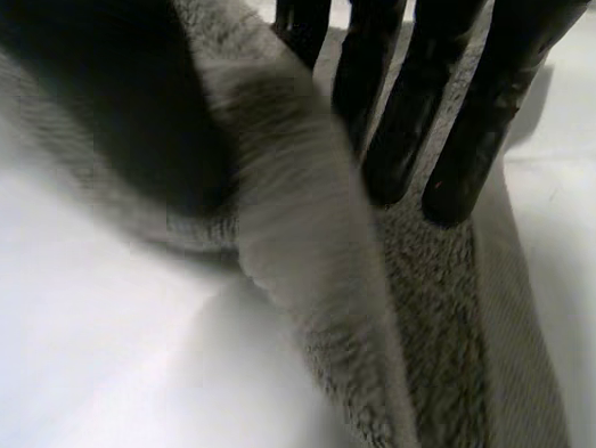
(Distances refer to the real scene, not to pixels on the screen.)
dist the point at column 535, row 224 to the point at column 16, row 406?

Just about 6.9 in.

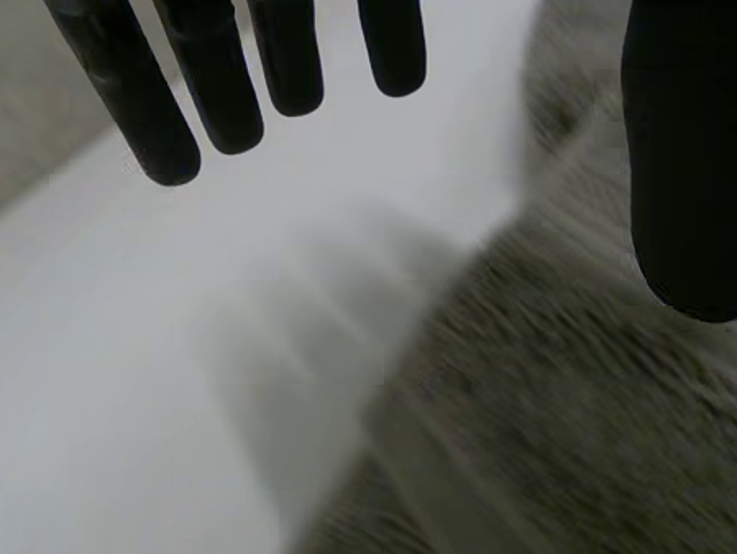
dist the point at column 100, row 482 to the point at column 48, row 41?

Just about 17.3 in.

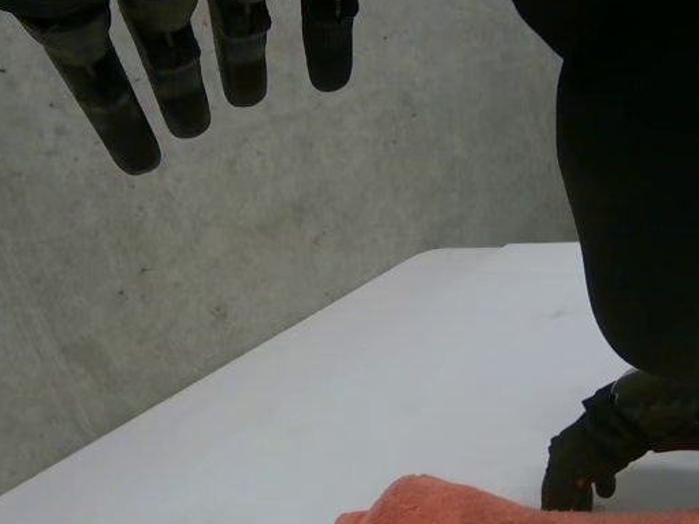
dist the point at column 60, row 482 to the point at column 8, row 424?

Just about 3.6 in.

